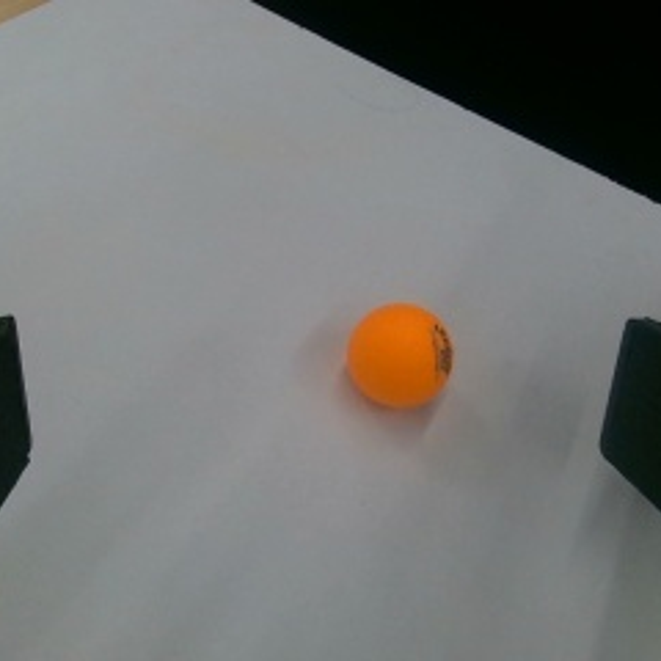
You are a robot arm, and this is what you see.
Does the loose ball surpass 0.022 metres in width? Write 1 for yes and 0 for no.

1

